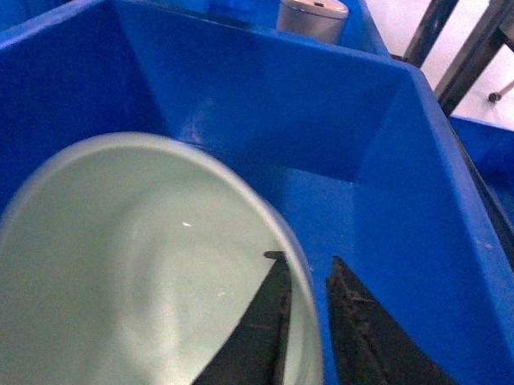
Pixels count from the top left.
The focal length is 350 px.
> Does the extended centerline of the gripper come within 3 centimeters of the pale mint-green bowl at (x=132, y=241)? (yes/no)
no
